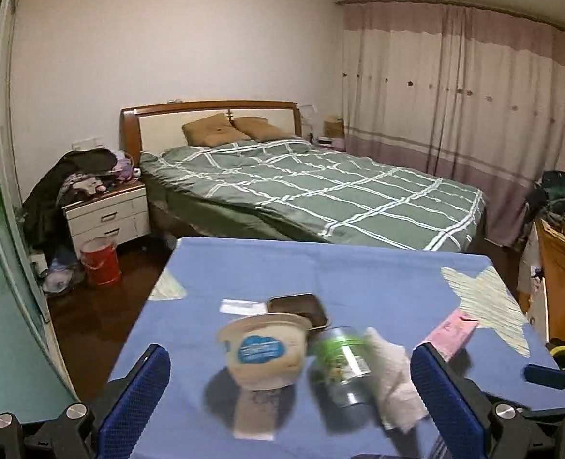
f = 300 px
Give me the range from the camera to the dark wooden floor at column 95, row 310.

It's roughly 140.4 centimetres from the lens.

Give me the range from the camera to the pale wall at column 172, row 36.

It's roughly 197.2 centimetres from the lens.

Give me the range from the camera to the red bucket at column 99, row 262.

It's roughly 153.7 centimetres from the lens.

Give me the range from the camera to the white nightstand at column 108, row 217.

It's roughly 170.2 centimetres from the lens.

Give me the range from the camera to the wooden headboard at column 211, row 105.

It's roughly 241.6 centimetres from the lens.

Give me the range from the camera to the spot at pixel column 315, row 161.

It's roughly 223.2 centimetres from the lens.

